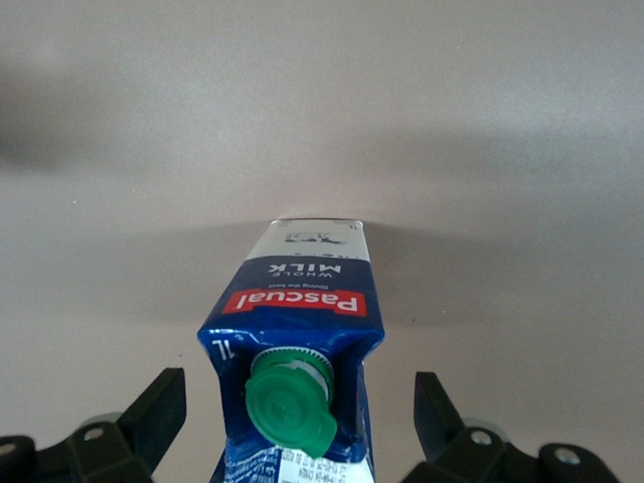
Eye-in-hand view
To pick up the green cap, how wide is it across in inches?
1.1
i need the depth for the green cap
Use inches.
5.1
